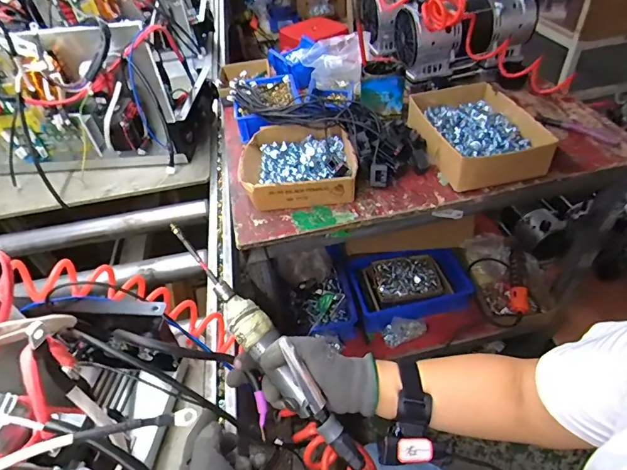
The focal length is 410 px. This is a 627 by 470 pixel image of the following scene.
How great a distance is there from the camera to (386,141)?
724 millimetres

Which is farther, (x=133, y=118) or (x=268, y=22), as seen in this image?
(x=268, y=22)

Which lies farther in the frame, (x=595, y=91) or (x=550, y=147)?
(x=595, y=91)

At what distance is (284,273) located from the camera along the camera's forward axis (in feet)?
3.60

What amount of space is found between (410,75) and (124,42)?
2.031ft

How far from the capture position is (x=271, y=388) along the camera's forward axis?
0.45m

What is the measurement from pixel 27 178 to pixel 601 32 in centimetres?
274.8

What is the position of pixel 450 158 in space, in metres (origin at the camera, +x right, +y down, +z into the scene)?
(0.234, -0.131, 0.691)

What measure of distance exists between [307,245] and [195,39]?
99.1 cm

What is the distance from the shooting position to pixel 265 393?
1.472ft

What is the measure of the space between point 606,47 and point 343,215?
6.460 feet

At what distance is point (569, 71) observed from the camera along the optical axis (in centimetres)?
216.9

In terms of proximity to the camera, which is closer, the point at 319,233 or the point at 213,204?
the point at 319,233

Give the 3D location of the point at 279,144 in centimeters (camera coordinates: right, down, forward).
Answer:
(-7.0, -18.6, 83.8)

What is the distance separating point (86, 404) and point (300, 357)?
0.648 ft

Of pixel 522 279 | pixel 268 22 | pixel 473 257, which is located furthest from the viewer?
pixel 268 22

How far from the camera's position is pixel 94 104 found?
85.5cm

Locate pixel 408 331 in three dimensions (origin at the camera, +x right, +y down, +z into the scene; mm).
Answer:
(246, 250, 1052)

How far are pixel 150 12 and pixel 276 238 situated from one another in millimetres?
1036

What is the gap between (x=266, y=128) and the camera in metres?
0.83

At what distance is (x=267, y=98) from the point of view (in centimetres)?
95.7

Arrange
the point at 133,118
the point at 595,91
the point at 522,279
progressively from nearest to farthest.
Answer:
the point at 133,118 → the point at 522,279 → the point at 595,91

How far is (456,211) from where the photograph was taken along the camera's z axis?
718 millimetres
